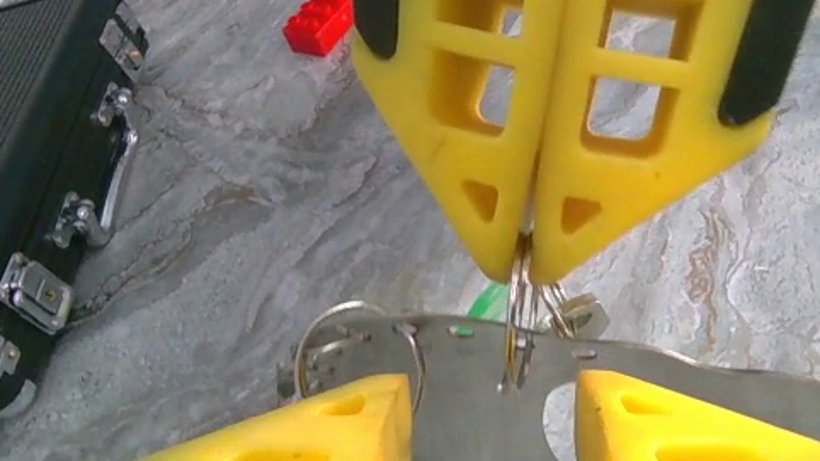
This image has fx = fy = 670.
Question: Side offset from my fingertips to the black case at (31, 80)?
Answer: left by 27.2 cm

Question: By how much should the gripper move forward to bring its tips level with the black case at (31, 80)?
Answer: 30.3 cm

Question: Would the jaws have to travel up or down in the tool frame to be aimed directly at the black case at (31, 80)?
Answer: down

